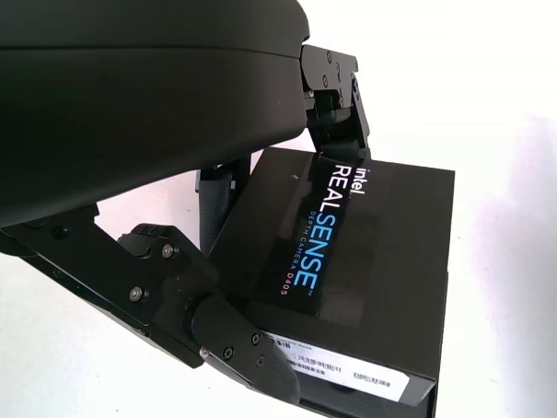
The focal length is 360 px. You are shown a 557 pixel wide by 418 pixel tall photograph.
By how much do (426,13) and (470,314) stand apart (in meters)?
0.303

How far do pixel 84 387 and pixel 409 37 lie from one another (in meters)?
0.397

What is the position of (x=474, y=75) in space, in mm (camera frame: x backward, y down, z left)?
(-331, -122, -180)

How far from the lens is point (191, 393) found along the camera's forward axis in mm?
215

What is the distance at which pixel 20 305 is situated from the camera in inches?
9.30

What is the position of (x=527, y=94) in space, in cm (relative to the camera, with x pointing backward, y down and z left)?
(-32.0, -10.2, -22.0)

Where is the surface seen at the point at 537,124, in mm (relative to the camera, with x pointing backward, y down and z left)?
(-307, -72, -220)

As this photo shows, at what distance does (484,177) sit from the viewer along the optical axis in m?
0.288

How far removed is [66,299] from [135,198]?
83 millimetres

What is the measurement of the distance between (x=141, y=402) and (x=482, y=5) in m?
0.467

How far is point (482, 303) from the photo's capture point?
9.67 inches

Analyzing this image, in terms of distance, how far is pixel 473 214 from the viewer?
0.275 metres

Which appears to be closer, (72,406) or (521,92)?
(72,406)

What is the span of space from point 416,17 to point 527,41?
10.6cm

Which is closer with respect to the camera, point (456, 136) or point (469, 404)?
point (469, 404)

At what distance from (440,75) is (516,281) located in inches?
7.57

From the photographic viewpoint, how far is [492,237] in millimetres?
267

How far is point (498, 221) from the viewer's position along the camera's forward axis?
27.3cm

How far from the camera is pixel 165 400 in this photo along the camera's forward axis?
213mm

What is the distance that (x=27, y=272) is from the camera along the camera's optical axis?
24.5 centimetres

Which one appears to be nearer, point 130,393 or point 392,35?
point 130,393
